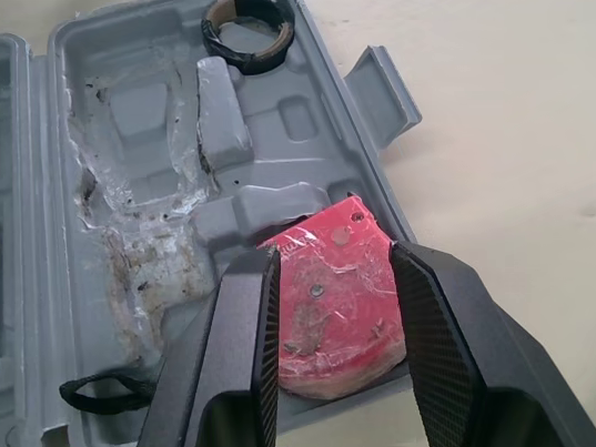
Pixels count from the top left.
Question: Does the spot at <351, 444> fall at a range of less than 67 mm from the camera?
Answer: No.

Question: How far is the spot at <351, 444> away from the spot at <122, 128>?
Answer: About 162 mm apart.

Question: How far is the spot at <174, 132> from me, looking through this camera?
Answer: It's roughly 196 mm from the lens.

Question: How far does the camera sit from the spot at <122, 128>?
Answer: About 198 mm.

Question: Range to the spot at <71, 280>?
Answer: 157 mm, roughly.

